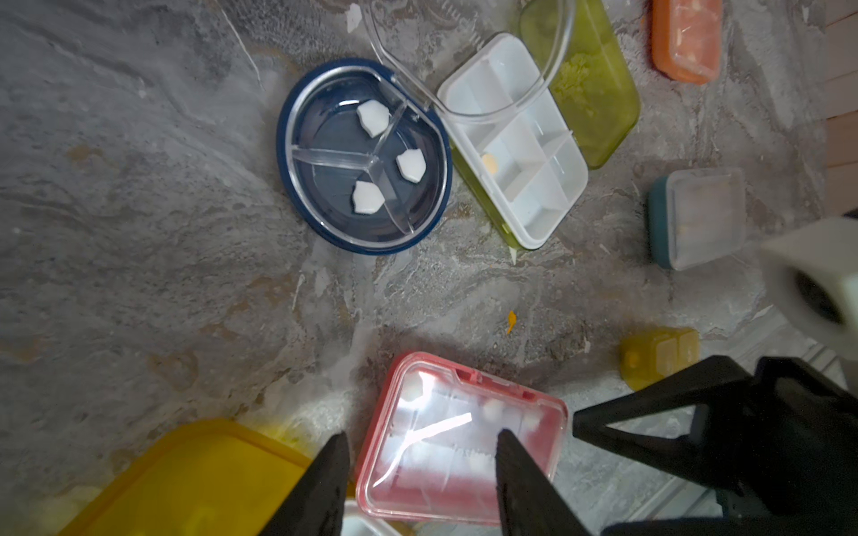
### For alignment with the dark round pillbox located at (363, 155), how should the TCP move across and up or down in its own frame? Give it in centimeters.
2.5 cm to the left; 7.2 cm up.

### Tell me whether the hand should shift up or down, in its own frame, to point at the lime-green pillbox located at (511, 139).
Up.

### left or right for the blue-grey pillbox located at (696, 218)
Right.

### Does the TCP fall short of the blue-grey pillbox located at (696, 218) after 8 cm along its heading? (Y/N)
Y.

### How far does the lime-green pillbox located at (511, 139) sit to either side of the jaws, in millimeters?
46 mm to the right.

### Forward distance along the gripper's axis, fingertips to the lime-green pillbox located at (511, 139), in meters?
Approx. 0.104 m.

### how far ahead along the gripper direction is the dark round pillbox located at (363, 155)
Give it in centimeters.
Approx. 7.7 cm.

